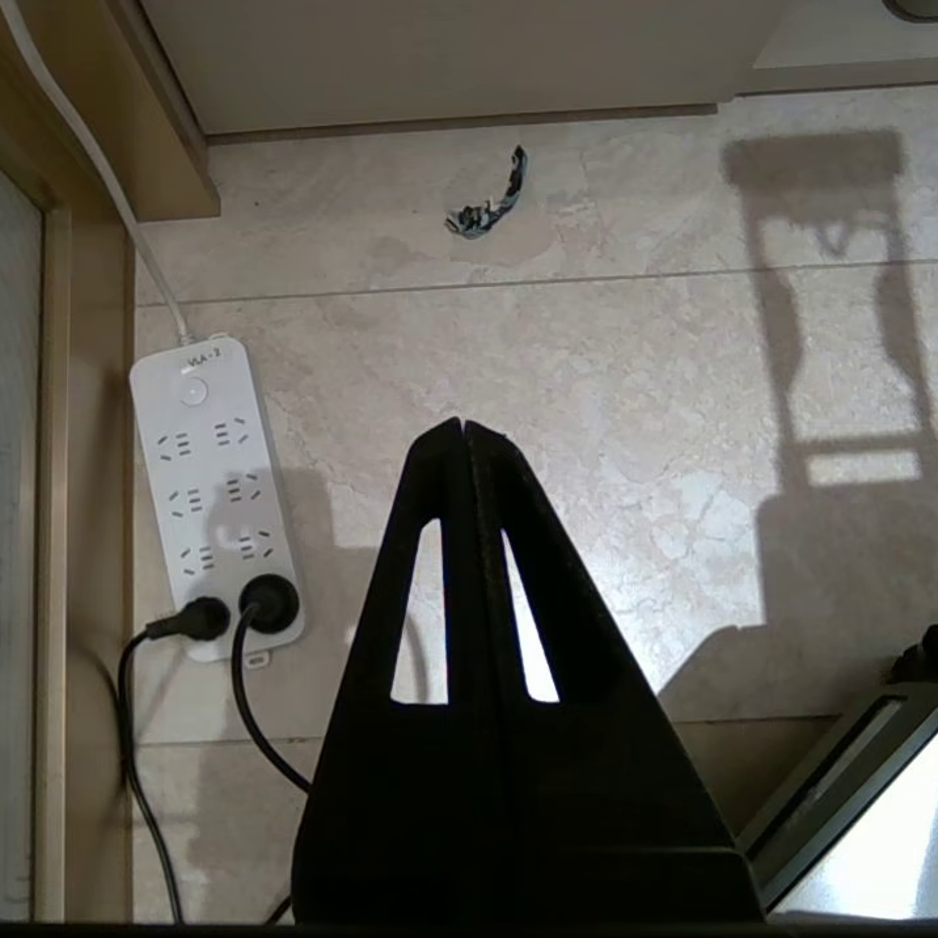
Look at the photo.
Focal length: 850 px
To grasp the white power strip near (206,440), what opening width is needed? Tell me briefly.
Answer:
That'd be about 3 inches.
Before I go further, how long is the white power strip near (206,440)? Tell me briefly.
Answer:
I make the white power strip near (206,440) about 7 inches.
